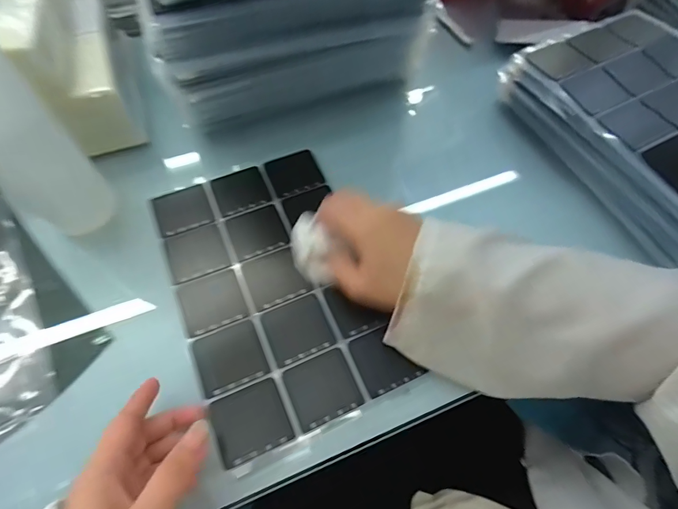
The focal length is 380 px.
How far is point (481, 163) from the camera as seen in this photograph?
2.129ft

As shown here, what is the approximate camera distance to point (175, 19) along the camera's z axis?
1.100 ft

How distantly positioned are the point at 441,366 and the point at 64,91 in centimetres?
40.1

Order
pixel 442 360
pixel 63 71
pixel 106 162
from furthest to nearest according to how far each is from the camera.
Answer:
pixel 106 162, pixel 63 71, pixel 442 360

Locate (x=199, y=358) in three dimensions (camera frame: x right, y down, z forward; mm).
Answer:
(-114, 85, 314)

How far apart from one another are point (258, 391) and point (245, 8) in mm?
345

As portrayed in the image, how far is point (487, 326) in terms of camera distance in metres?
0.283

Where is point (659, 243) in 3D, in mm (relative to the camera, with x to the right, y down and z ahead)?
(294, -10, 352)

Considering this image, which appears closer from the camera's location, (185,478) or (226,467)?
(185,478)

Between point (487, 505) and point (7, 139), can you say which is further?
point (487, 505)

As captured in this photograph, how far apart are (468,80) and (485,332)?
0.442 meters

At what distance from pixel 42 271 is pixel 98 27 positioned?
9.61 inches

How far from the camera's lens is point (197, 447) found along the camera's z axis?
0.232 metres

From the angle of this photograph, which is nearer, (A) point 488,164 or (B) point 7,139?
(B) point 7,139

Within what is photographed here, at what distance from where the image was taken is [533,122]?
1.398 ft

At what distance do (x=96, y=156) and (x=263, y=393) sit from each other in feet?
0.940

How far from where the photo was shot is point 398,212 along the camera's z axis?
1.003 ft

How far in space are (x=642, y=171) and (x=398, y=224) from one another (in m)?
0.238

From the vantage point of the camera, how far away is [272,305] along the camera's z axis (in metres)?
0.339

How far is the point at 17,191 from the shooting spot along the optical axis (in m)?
0.310

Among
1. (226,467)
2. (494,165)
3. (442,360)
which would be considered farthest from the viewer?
(494,165)

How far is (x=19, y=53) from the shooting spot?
0.300 meters

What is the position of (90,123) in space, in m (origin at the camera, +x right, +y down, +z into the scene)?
(-0.236, -0.124, 0.365)
